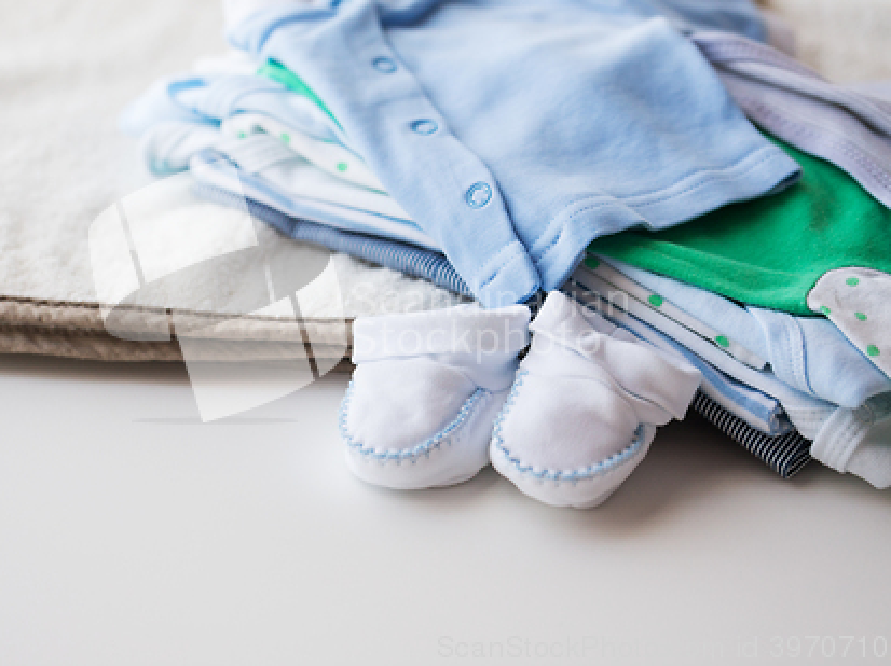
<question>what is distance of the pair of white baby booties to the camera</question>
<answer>about 51.4 centimeters</answer>
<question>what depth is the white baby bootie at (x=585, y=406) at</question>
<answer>about 49.7 centimeters</answer>
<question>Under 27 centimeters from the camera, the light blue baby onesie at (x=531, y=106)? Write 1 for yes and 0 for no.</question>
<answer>0</answer>
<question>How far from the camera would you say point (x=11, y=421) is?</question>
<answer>about 54.7 centimeters</answer>
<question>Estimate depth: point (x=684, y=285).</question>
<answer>about 53.2 centimeters</answer>
